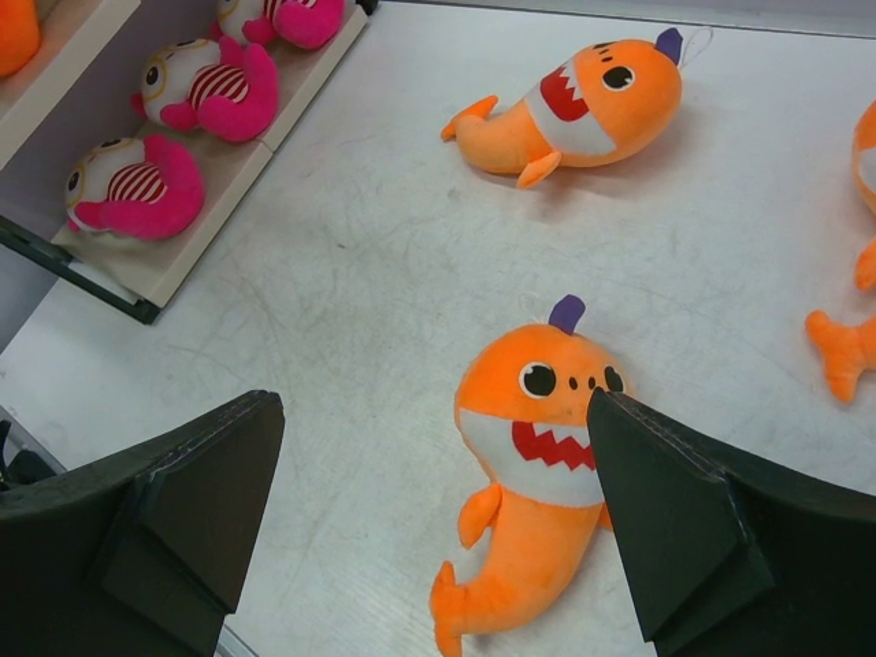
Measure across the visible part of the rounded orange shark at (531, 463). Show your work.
Actual span ≈ 21.1 cm
Opposite edges: (511, 628), (551, 312)
Span in pixels = √((551 - 511)² + (628 - 312)²) = 319 px
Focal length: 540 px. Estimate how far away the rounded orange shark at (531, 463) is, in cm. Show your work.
Depth = focal length × actual span / span in pixels = 540 × 21.1 / 319 = 35.7 cm
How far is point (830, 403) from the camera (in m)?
0.364
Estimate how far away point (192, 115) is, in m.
0.618
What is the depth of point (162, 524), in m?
0.087
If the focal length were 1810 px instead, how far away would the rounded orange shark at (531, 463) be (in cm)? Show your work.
Depth = focal length × actual span / span in pixels = 1810 × 21.1 / 319 = 119.7 cm
